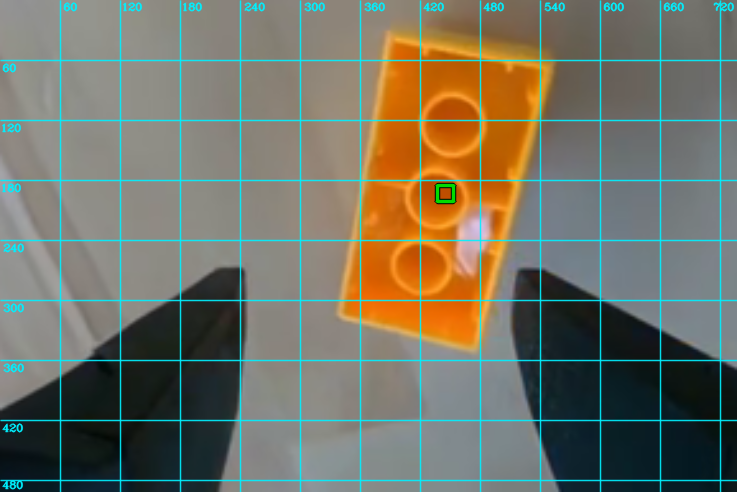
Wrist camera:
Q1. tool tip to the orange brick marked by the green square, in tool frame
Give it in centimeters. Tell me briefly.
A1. Should be 1.4 cm to the right, 0.5 cm up and 3.7 cm forward.

